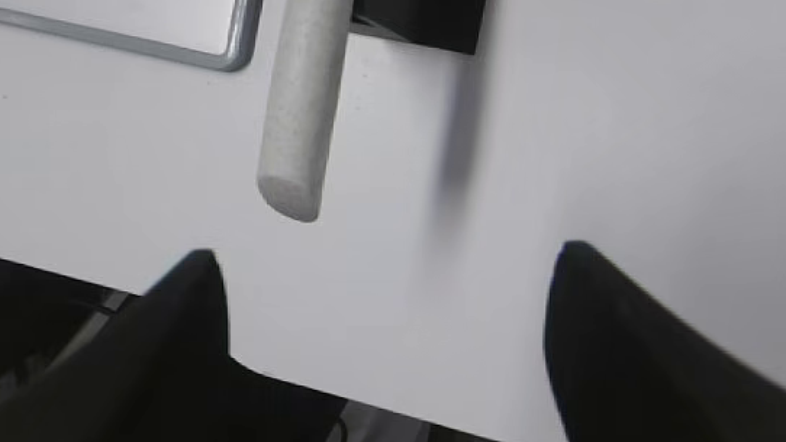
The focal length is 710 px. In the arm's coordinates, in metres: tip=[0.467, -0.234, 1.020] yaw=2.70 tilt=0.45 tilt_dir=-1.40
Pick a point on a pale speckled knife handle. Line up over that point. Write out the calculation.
Pale speckled knife handle: pixel (316, 21)
Spot straight below the gripper: (506, 174)
Error right in the picture ≈ -0.043 m
Error up in the picture ≈ 0.058 m
Picture right, in the arm's axes = (cos(yaw), sin(yaw)) = (cos(2.70), sin(2.70)) = (-0.904, 0.427)
Picture up, in the arm's axes = (-sin(yaw), cos(yaw)) = (-0.427, -0.904)
Move = error right × picture right + error up × picture up = -0.043 × (-0.904, 0.427) + 0.058 × (-0.427, -0.904) = (0.014, -0.071) m
Goal = tip + move = (0.467, -0.234) + (0.014, -0.071) = (0.481, -0.305) m
Distance to move = √(0.014² + (-0.071)²) = 0.072 m
Lined up already (within 0.02 m)? 0.072 ≥ 0.02, so no
